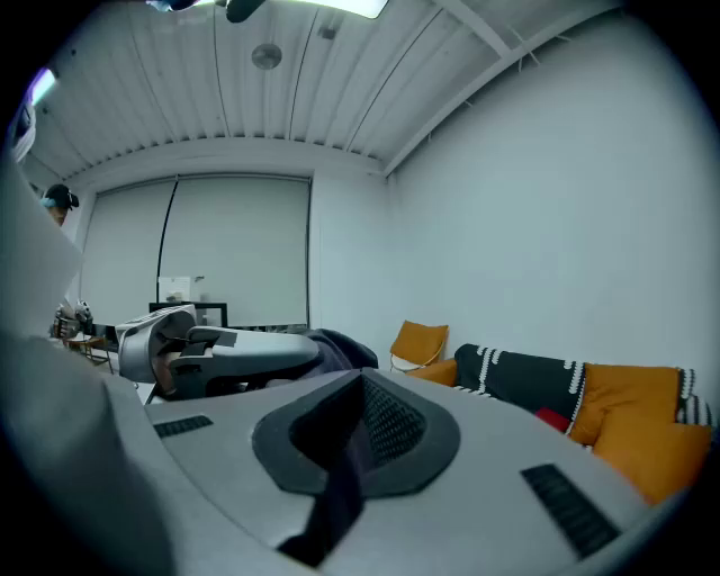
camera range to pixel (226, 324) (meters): 1.20
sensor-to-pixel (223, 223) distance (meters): 1.50
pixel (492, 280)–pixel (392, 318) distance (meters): 1.18
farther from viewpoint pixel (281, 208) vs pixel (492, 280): pixel (281, 208)
